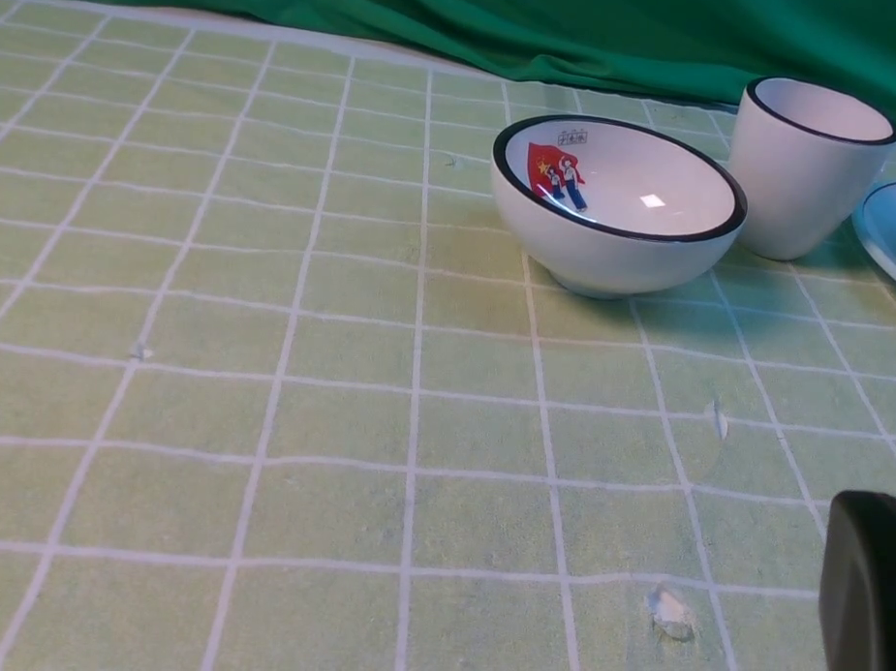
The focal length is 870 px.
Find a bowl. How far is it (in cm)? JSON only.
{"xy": [620, 204], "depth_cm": 42.5}
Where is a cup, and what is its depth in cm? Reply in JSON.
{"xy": [814, 141], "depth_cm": 39.7}
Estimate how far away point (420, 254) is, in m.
0.38
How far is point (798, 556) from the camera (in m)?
0.29
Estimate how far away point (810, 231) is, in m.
0.43
